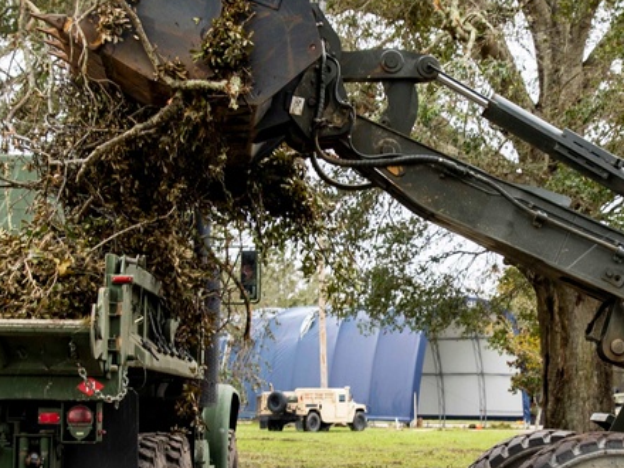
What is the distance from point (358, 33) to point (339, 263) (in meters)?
7.06

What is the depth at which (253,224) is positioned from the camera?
9.50m

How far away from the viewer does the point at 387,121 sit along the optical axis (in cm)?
830

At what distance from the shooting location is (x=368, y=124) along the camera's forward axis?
26.7 ft

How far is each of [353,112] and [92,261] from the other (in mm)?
1752

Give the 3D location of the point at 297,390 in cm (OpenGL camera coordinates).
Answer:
(-49, -511, -4556)

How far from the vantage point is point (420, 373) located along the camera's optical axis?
51.8 m

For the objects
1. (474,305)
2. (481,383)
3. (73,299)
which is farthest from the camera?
(481,383)

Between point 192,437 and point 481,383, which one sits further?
point 481,383

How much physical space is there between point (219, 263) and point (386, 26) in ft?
27.2

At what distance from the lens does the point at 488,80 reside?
16.0 meters

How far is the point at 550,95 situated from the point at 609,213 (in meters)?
3.84

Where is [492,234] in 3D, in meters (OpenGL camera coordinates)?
(1.06, 0.00, -8.18)

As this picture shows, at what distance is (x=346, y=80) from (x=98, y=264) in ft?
5.96

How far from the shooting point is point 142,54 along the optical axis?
24.7ft

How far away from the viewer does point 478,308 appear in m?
21.5

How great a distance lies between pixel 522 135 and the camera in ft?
27.4

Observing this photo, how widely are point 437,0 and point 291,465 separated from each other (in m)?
11.7

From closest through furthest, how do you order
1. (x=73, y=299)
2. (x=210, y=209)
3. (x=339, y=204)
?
(x=73, y=299)
(x=210, y=209)
(x=339, y=204)

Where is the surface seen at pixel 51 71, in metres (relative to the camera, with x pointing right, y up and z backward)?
(-1.50, 0.93, -8.09)

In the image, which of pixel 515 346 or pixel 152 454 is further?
pixel 515 346

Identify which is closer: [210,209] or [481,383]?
[210,209]

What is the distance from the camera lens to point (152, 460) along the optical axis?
310 inches
